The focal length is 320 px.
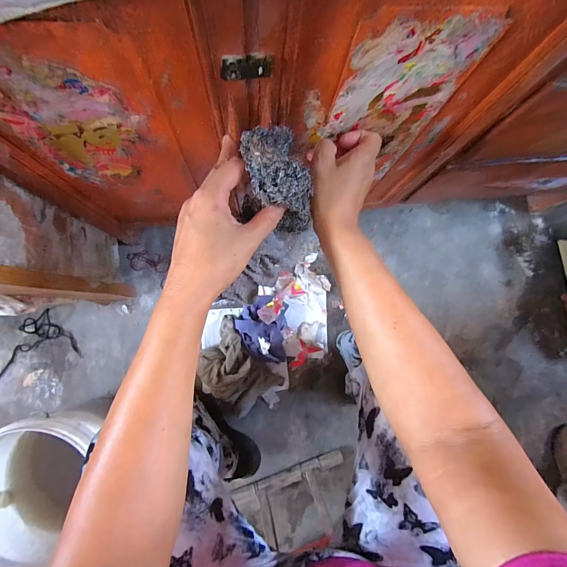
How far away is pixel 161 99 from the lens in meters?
0.292

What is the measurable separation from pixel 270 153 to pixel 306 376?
63.5 cm

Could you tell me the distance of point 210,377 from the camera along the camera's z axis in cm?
74.7

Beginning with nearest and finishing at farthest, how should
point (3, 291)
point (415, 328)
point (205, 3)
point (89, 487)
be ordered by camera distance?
point (205, 3)
point (89, 487)
point (415, 328)
point (3, 291)

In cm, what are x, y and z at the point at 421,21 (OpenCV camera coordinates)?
(10.3, -19.6, 24.0)

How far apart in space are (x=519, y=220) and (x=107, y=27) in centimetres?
102.5

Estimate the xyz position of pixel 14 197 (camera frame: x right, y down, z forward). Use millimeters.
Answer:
(-363, -116, 434)

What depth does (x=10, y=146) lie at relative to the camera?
13.47 inches

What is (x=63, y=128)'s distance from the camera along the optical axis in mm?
314

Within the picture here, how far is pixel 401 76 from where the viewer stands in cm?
29.4

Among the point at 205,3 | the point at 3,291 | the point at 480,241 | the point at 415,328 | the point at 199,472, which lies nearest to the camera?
the point at 205,3

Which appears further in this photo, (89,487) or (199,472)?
(199,472)

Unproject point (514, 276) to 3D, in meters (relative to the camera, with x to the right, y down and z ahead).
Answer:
(0.622, -0.020, 0.865)

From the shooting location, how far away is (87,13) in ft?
0.680

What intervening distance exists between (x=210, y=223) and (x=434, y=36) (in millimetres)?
233

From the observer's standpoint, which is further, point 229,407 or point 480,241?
point 480,241

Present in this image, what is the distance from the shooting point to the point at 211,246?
0.270 meters

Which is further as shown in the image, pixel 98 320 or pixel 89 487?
pixel 98 320

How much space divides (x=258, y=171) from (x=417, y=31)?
16.2 centimetres

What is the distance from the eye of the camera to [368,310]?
319mm

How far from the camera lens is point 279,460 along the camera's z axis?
0.773 metres

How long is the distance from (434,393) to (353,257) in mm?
144

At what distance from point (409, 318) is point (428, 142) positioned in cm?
26.2
